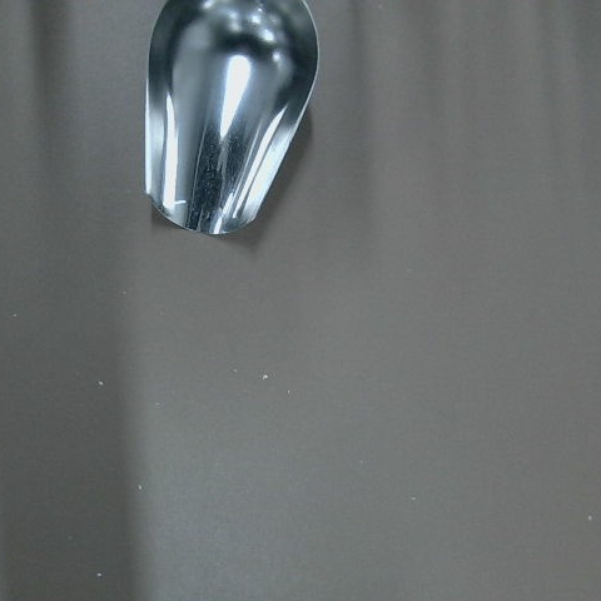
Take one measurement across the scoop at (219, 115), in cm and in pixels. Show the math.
Actual size ≈ 8.9 cm
Endpoints: (146, 114), (300, 117)
Size in pixels = √((300 - 146)² + (117 - 114)²) = 154 px
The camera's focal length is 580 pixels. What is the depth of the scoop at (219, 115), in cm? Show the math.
Distance = focal length × actual size / size in pixels = 580 × 8.9 / 154 = 33.5 cm
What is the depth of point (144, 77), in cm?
36.4
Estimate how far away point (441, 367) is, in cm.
36.4
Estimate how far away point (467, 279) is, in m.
0.365
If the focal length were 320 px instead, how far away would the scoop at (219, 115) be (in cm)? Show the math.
Distance = focal length × actual size / size in pixels = 320 × 8.9 / 154 = 18.5 cm
